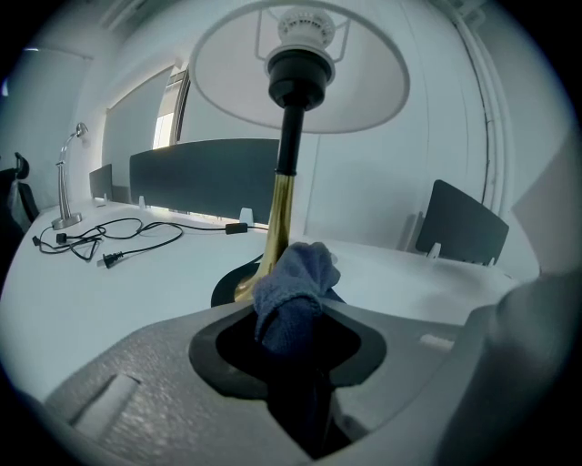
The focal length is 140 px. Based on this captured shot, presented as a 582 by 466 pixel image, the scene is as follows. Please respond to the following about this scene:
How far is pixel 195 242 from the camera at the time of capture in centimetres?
27.2

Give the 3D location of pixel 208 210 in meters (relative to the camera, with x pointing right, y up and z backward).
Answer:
(-0.265, 0.069, -0.405)

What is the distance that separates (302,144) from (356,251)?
14.18 inches

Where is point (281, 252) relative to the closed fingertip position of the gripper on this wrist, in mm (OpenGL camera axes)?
(-16, 34, -18)

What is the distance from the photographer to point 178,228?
0.323 metres

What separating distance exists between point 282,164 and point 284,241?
65mm

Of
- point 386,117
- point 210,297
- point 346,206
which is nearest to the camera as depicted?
point 386,117

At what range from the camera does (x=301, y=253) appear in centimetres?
10.9

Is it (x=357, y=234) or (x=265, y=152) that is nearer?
(x=265, y=152)

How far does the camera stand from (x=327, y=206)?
46.3cm

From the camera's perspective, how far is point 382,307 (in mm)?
172

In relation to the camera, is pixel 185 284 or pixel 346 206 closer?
pixel 185 284

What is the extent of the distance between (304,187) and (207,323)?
42.2cm

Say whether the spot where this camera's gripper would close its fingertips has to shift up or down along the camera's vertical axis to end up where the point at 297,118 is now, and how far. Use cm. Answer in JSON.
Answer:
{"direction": "up", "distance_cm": 13.7}

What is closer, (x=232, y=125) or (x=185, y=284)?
(x=185, y=284)

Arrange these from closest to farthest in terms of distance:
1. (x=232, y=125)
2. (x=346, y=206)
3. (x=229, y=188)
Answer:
1. (x=229, y=188)
2. (x=346, y=206)
3. (x=232, y=125)

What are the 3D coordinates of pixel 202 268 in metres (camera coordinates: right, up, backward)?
(-0.143, -0.059, -0.198)

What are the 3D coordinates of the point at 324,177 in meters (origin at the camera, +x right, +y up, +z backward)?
(0.113, 0.181, -0.435)

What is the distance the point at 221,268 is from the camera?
20.7cm

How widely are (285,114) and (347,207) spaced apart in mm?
422

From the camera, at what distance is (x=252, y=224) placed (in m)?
0.400

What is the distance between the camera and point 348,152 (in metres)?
0.398

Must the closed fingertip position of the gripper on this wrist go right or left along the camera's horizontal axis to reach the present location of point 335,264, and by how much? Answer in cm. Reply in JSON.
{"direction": "right", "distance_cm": 8.6}

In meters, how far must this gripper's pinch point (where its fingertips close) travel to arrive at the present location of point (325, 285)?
0.023

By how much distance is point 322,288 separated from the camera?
109 millimetres

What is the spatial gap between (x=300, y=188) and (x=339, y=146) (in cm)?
19.5

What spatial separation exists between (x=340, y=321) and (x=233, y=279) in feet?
0.428
